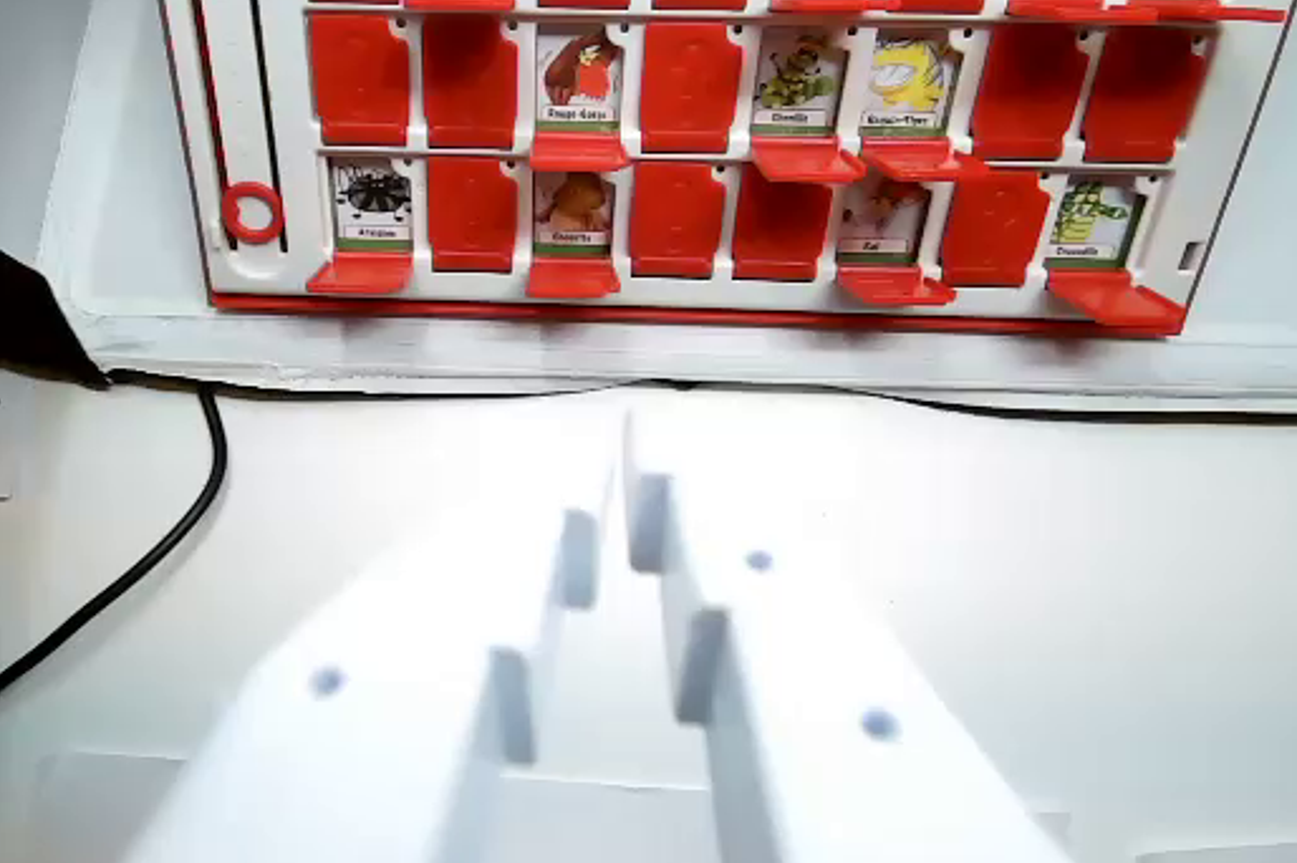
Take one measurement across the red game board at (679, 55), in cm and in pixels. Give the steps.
Actual size ≈ 31.4 cm
Opposite edges: (167, 55), (1278, 55)
Apparent size = 1278 − 167 = 1111 px
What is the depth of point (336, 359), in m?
0.293
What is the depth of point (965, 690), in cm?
25.8
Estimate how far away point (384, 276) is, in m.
0.279
